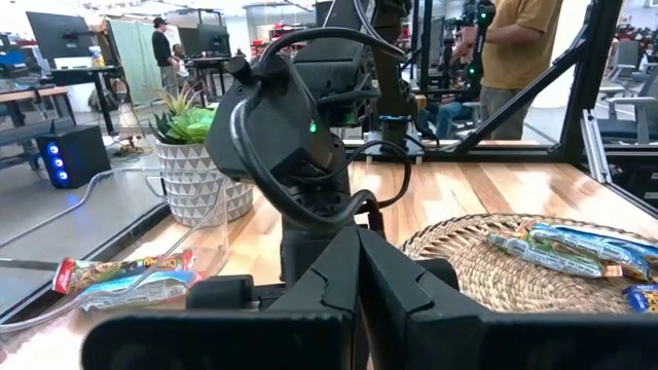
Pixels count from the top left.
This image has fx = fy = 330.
The spot at (390, 114) has a depth from the camera of 0.7 m.
As the crow flies, the spot at (390, 114) to the spot at (453, 335) is 0.7 m.
The depth of the spot at (64, 147) exceeds that of the spot at (38, 345) by 2.8 m.
